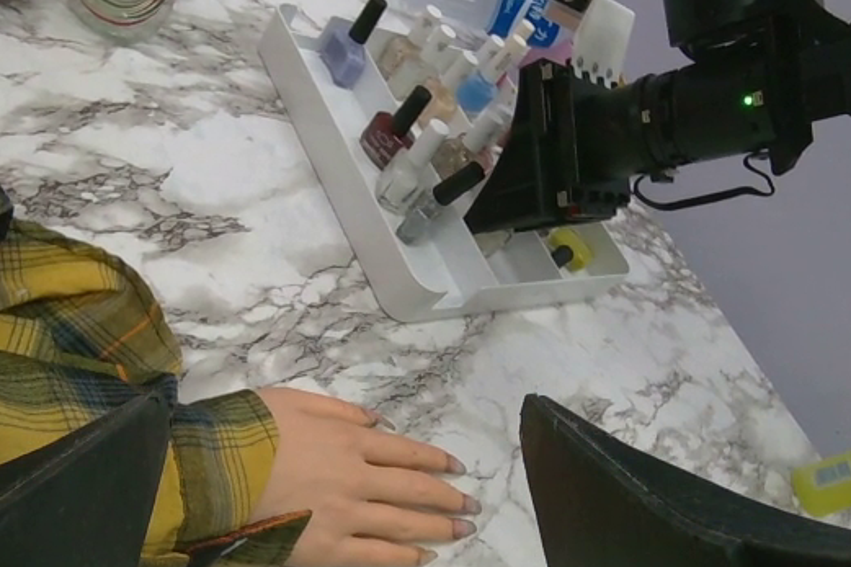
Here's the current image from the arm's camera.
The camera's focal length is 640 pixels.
Pretend the robot grabs the plaid sleeve located at (4, 357) and brings it to the nails located at (469, 504). Does the gripper carry it left or right in the frame?
Answer: right
Determine whether a 40 millimetres forward translation of the gripper leaves the fingertips short of the point level with the nails located at (469, 504). (Y/N)
Answer: Y
depth check: moving the plaid sleeve located at (4, 357) to the nails located at (469, 504), does it go closer to the camera or farther from it?
Answer: farther
On the screen, to get to the plaid sleeve located at (4, 357), which vertical direction does the nails located at (469, 504) need to take?
Answer: up
